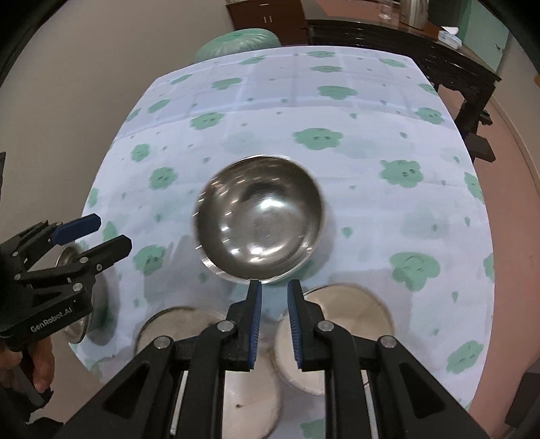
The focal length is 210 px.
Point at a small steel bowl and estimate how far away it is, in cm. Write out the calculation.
Location: (259, 214)
Opposite edges: (193, 218), (324, 220)
Size in the image = sqrt((324 - 193)^2 + (220 - 218)^2) = 131 px
Physical size: about 12.7 cm
Depth = focal length * physical size / size in the image = 210 * 12.7 / 131 = 20.4 cm
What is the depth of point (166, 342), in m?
0.065
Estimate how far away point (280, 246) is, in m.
0.204
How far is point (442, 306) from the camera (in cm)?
17.1
